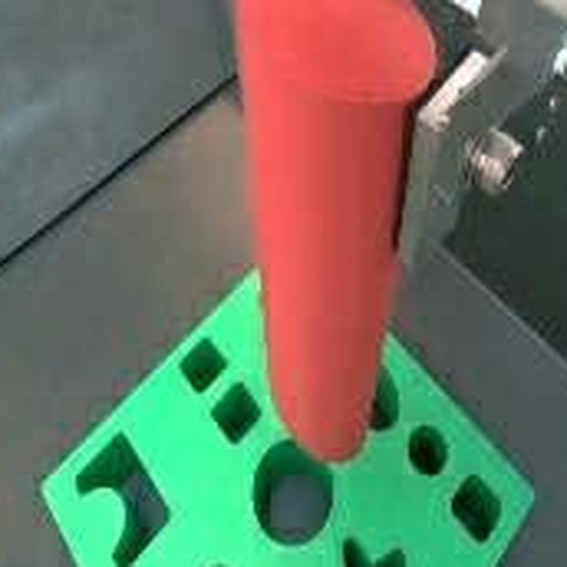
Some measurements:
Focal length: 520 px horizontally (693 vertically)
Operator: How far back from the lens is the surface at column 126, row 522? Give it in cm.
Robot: approximately 33.4 cm
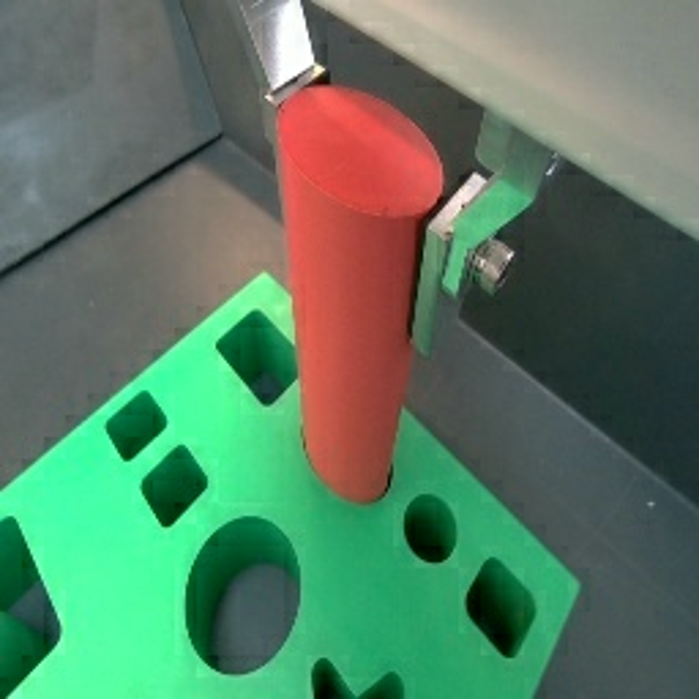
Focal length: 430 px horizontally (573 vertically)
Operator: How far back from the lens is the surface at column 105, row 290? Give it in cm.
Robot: approximately 35.3 cm
